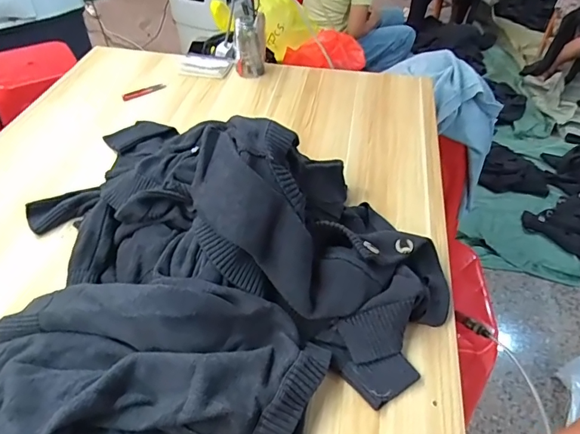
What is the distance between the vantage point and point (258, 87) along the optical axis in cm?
115.0

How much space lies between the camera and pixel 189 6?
2115 millimetres

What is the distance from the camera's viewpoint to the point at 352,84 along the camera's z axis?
116.7 centimetres

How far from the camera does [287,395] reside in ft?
1.763

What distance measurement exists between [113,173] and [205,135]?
30.5 centimetres

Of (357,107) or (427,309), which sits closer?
(427,309)

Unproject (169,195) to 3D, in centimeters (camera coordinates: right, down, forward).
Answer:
(-18.8, -3.3, 68.0)

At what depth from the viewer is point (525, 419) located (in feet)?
4.091

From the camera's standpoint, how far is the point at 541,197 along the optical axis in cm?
189.1

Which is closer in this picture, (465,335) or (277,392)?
(277,392)

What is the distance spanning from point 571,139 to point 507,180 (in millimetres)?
535

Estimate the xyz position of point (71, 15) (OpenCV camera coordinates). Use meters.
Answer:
(-0.988, -0.915, 1.972)

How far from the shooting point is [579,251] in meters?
1.657

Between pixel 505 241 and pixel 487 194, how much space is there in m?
0.280

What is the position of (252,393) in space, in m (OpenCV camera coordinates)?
(-0.045, 0.212, 0.524)

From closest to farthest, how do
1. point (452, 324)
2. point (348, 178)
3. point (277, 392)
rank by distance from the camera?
point (277, 392) < point (452, 324) < point (348, 178)

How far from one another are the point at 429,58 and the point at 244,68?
23.48 inches

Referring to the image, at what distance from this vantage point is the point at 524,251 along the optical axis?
1.648 meters

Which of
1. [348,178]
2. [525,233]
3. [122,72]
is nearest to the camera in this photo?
[348,178]

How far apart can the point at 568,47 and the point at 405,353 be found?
2.375 m

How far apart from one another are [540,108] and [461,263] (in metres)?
1.752

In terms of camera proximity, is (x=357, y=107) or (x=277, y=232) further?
(x=357, y=107)

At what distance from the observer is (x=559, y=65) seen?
2.445m
